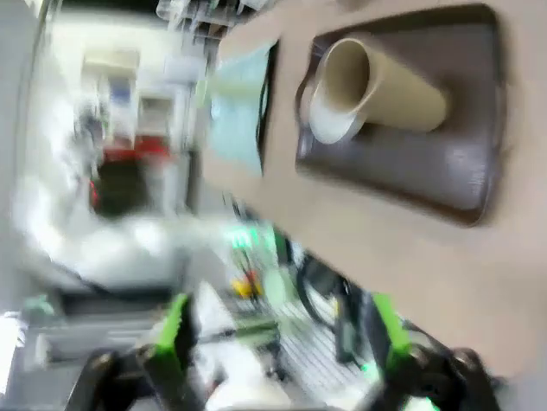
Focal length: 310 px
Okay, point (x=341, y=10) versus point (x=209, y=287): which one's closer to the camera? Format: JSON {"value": "point (x=341, y=10)"}
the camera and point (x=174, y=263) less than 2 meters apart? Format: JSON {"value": false}
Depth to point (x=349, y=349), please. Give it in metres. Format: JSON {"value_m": 0.66}
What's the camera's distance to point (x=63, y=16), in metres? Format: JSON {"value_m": 2.75}
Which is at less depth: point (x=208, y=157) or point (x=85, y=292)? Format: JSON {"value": "point (x=208, y=157)"}
